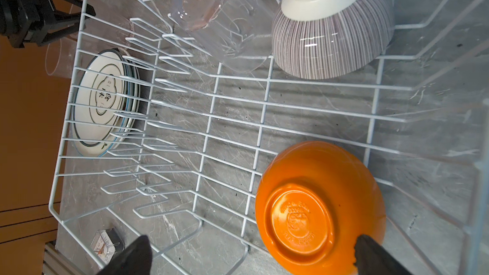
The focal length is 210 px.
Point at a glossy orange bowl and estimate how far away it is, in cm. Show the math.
Position in the image: (320, 204)
Edges: (276, 260), (361, 162)
Size in pixels = √((361 − 276)² + (260 − 162)²) = 130 px
Actual size ≈ 10.1 cm
Depth = focal length × actual size ÷ size in pixels = 210 × 10.1 ÷ 130 = 16.3 cm
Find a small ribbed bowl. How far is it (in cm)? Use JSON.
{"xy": [324, 48], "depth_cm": 17.0}
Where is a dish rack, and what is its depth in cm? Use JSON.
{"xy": [204, 103], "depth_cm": 33.1}
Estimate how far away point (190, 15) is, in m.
0.199
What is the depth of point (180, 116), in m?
0.356
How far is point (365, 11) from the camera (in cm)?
16.0
